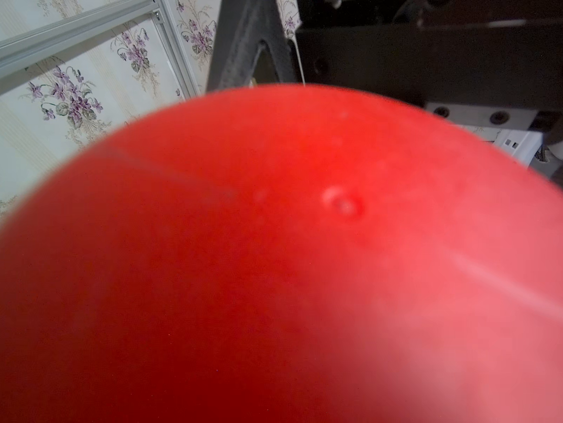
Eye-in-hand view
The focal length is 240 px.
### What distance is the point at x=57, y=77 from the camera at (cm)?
46.1 centimeters

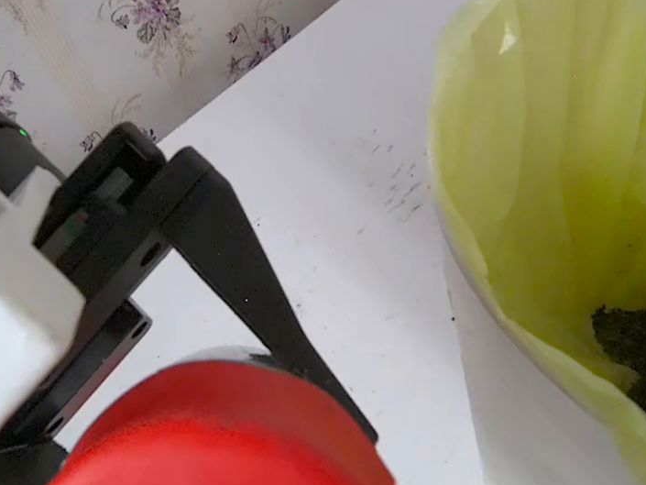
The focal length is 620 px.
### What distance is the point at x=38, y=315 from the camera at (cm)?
8.7 centimeters

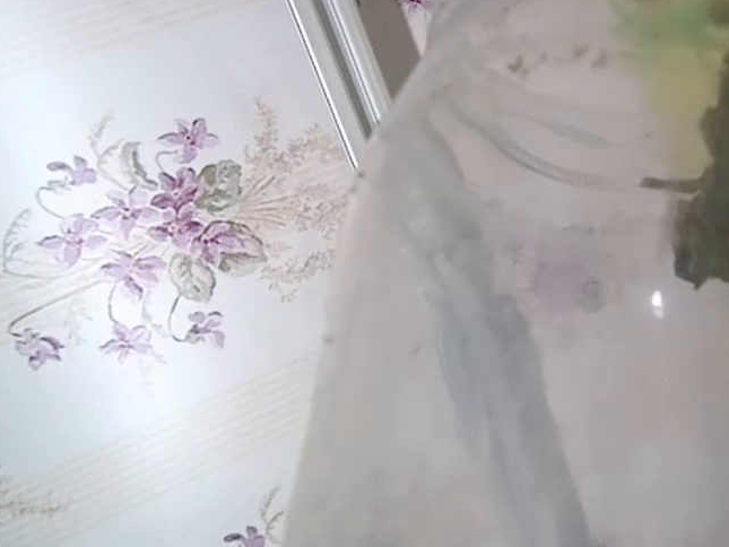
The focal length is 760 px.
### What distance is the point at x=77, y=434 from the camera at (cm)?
47.6 centimeters

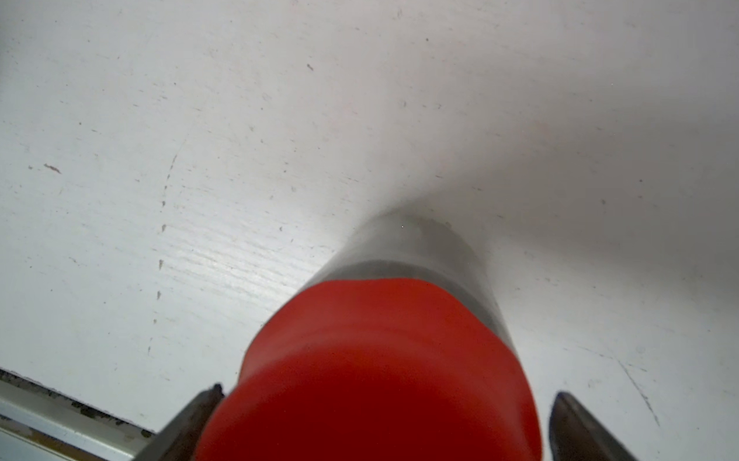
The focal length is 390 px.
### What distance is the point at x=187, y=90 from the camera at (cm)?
19.9 centimeters

